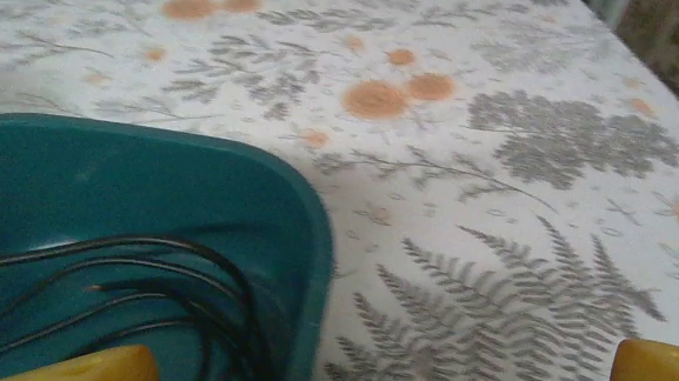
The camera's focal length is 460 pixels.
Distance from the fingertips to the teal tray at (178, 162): 114 mm.
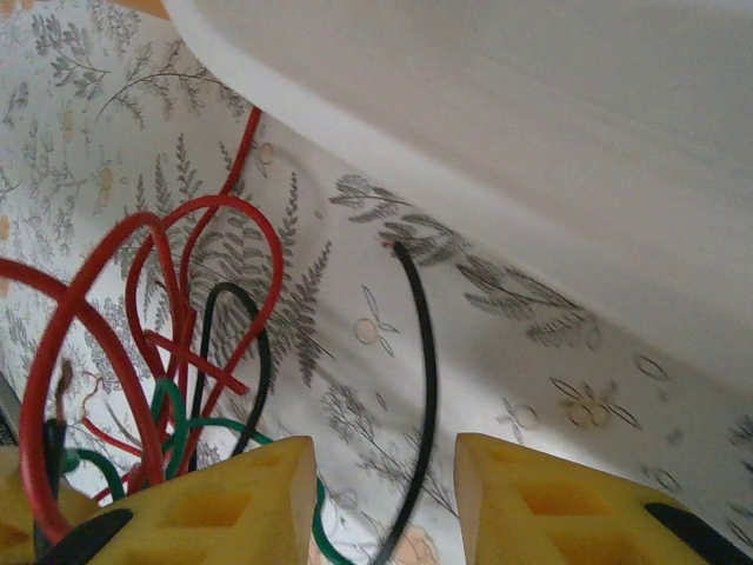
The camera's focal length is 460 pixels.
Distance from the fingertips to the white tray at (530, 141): 78 mm.
